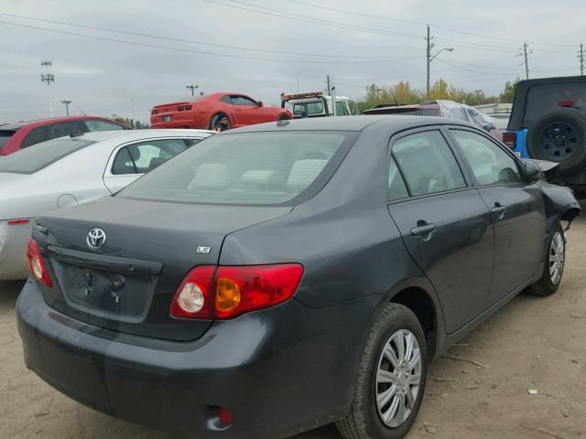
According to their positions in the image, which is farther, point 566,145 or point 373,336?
point 566,145

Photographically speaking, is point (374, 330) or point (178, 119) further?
point (178, 119)

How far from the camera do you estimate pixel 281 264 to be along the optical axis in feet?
7.02

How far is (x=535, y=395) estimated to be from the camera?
10.4 ft

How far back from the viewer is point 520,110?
343 inches

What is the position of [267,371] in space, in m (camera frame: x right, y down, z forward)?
(-0.09, 0.55, 2.07)

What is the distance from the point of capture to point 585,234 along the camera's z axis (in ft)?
23.7

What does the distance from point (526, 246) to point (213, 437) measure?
2.80 meters

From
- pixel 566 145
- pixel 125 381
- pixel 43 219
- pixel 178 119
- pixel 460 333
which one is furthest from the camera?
pixel 178 119

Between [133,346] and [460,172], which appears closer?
[133,346]

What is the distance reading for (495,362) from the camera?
142 inches

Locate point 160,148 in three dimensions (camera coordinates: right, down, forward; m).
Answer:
(-1.41, -0.76, 6.08)

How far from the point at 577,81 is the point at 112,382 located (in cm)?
816

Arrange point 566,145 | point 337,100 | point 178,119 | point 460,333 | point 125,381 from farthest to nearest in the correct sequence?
point 337,100
point 178,119
point 566,145
point 460,333
point 125,381

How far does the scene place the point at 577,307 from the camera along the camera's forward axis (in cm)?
452

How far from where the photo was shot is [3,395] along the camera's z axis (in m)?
3.34

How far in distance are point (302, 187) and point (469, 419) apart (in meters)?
1.49

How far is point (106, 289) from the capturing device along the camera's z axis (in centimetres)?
234

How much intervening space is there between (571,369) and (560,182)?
4695 millimetres

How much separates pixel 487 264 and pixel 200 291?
6.51ft

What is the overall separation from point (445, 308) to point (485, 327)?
4.52 ft

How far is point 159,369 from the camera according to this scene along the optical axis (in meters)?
2.09

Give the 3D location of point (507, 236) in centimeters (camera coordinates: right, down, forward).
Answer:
(138, 11, 366)
